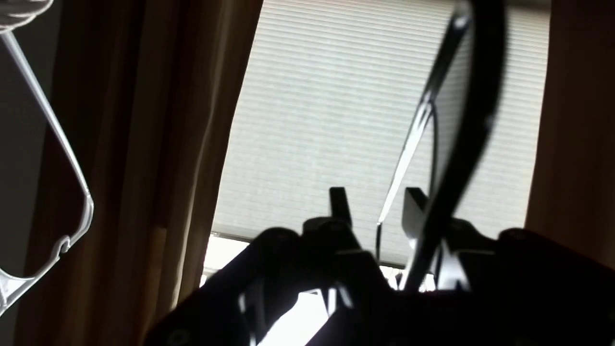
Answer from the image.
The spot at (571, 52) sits 84 centimeters from the camera.
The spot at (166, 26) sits 83 centimeters from the camera.
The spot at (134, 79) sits 85 centimeters from the camera.
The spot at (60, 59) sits 87 centimeters from the camera.
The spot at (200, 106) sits 84 centimeters from the camera.
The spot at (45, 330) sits 98 centimeters from the camera.
